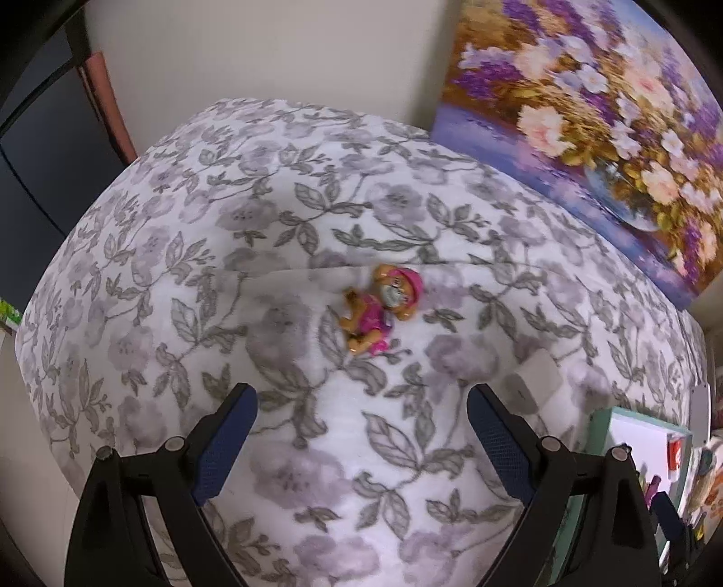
Comparing point (483, 282) and the toy near (380, 309), the smaller distance from the camera belongs to the toy near (380, 309).
Relative to the camera, point (488, 92) sits at a depth of 252 mm.
From the lens, point (591, 237) is about 292 mm away.
The depth at point (280, 292) is 236 mm.
The actual distance between point (483, 282) and the toy near (380, 309) is close to 113 mm.
Point (471, 346) sits 223 mm from the camera.
In the real scene, point (488, 92) and point (591, 237) are separated by 252 mm, point to point.
Point (266, 307) appears at a camera distance of 230 mm.
